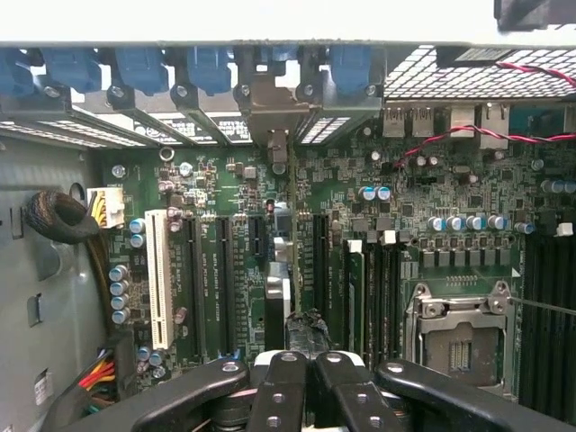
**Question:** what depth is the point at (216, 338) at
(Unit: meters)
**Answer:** Approximately 0.233 meters.

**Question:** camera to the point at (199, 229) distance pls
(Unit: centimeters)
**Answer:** Approximately 22.3 centimeters.

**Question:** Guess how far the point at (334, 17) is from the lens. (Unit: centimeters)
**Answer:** Approximately 7.4 centimeters.

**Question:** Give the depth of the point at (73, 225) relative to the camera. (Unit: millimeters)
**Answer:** Approximately 171 millimeters.

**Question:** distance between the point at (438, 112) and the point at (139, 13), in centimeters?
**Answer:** Approximately 18.2 centimeters.

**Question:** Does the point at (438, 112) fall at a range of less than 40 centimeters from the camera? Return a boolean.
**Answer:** True

